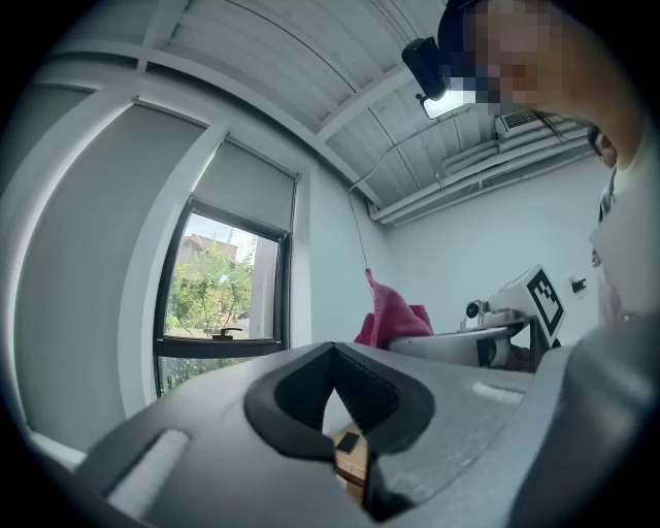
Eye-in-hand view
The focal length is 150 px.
The range from the camera to the spot at pixel (403, 350) is 0.098 m.
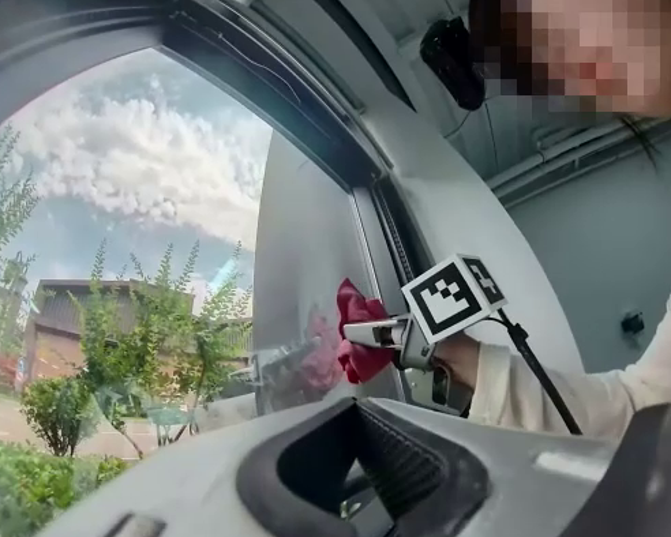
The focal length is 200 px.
The range from the camera to the spot at pixel (482, 277) is 0.171 m.
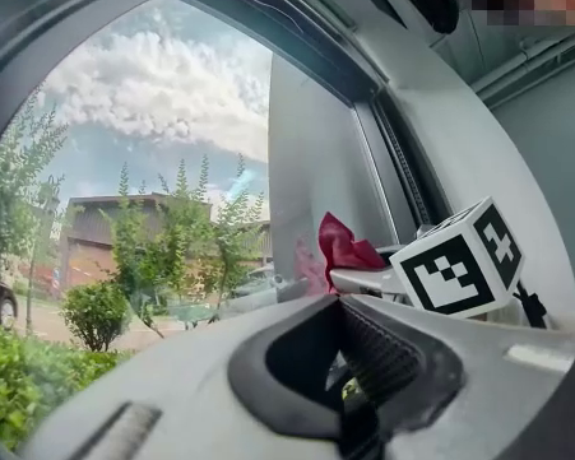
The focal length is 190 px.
The range from the camera to the spot at pixel (411, 326) is 0.066 m.
